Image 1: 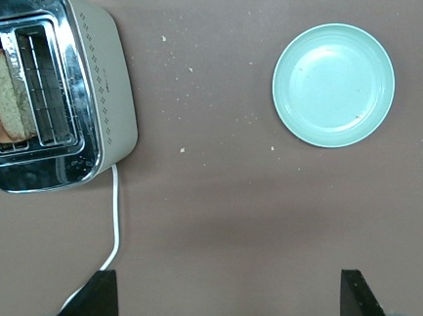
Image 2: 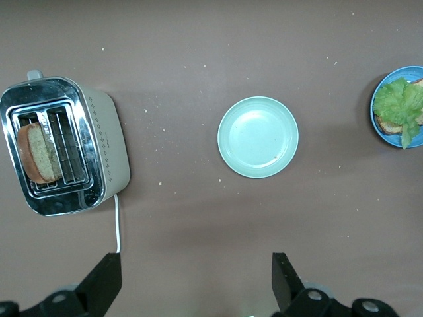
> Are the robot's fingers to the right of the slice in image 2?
Yep.
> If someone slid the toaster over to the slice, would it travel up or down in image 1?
down
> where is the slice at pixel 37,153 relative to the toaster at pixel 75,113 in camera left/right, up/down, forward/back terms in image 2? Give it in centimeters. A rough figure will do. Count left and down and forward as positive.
(5, 7, -3)
